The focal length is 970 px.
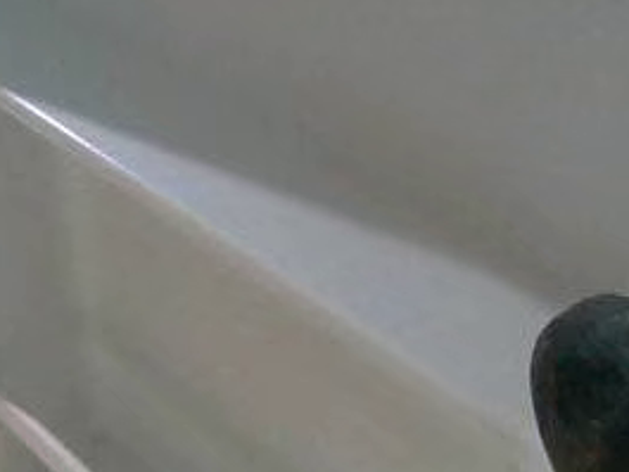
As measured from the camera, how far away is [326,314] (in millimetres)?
297

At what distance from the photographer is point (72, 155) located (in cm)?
35.9

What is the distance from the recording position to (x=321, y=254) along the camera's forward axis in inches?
12.36

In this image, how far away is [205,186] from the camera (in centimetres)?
33.9

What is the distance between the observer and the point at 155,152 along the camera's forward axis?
1.160 ft

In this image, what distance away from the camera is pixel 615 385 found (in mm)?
90
